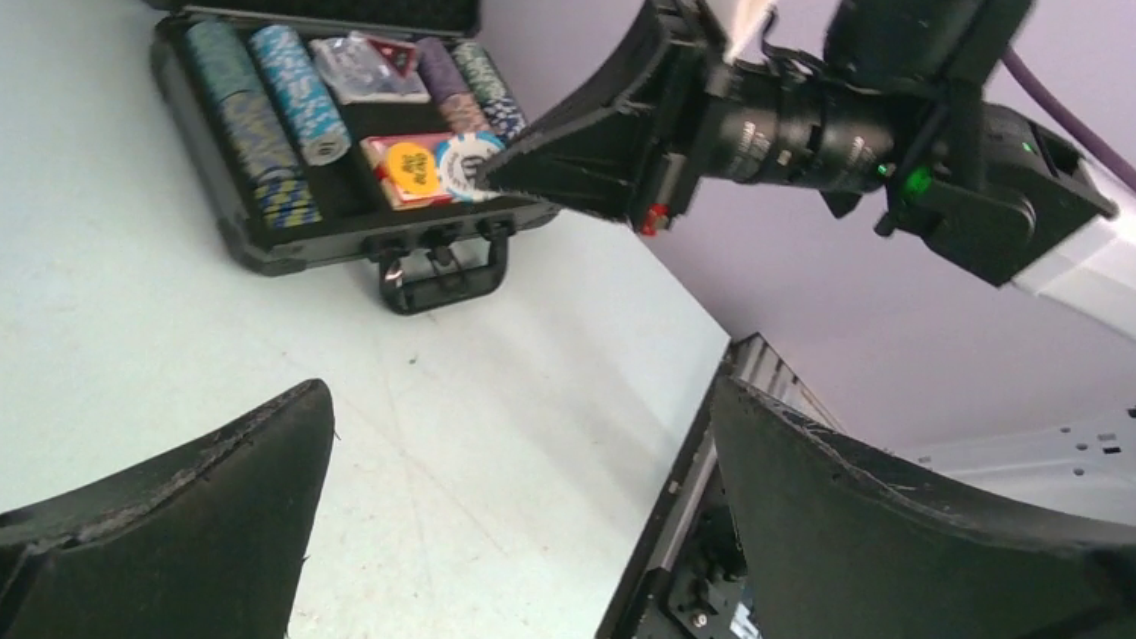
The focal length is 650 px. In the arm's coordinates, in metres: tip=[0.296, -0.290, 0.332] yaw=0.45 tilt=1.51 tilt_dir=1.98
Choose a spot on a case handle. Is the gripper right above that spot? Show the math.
Case handle: pixel (460, 283)
Where the gripper would land: (223, 621)
Error right in the picture ≈ 0.120 m
Error up in the picture ≈ 0.278 m
Picture right, in the arm's axes = (cos(yaw), sin(yaw)) = (cos(0.45), sin(0.45)) = (0.900, 0.435)
Picture up, in the arm's axes = (-sin(yaw), cos(yaw)) = (-0.435, 0.900)
Move = error right × picture right + error up × picture up = 0.120 × (0.900, 0.435) + 0.278 × (-0.435, 0.900) = (-0.013, 0.302) m
New position = tip + move = (0.296, -0.290) + (-0.013, 0.302) = (0.283, 0.012) m
Distance to move = √((-0.013)² + 0.302²) = 0.302 m
Lined up (within 0.02 m)? 0.302 ≥ 0.02, so no
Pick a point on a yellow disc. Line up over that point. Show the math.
Yellow disc: pixel (410, 161)
Where the gripper would land: (223, 621)
Error right in the picture ≈ 0.044 m
Error up in the picture ≈ 0.342 m
Picture right, in the arm's axes = (cos(yaw), sin(yaw)) = (cos(0.45), sin(0.45)) = (0.900, 0.435)
Picture up, in the arm's axes = (-sin(yaw), cos(yaw)) = (-0.435, 0.900)
Move = error right × picture right + error up × picture up = 0.044 × (0.900, 0.435) + 0.342 × (-0.435, 0.900) = (-0.109, 0.327) m
New position = tip + move = (0.296, -0.290) + (-0.109, 0.327) = (0.187, 0.037) m
Distance to move = √((-0.109)² + 0.327²) = 0.345 m
Lined up to begin with (within 0.02 m)? 0.345 ≥ 0.02, so no
